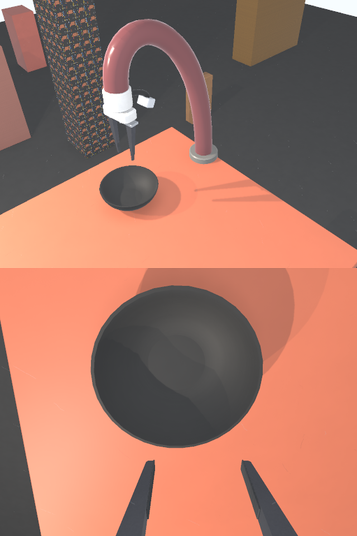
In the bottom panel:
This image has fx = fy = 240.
### How far into the scene is the bowl seen at x=176, y=366, counting from the camera? Tell me briefly.
Roughly 26.6cm.

### How much more depth does point x=335, y=395 have than point x=97, y=328? Answer in a sentence.
My estimate is 4.2cm.

### What is the depth value of point x=91, y=296? Tell me briefly.
23.6cm or so.

### Is point x=316, y=336 less than 10cm out from the lens?
Nope

### what depth is point x=281, y=298 at
Tell me briefly.
24.0cm.

### How far away from the viewer does point x=122, y=342 sit? Answer in a sentence.
I'd estimate 23.8cm.

### Is point x=69, y=316 more distant from the camera than 18cm?
Yep

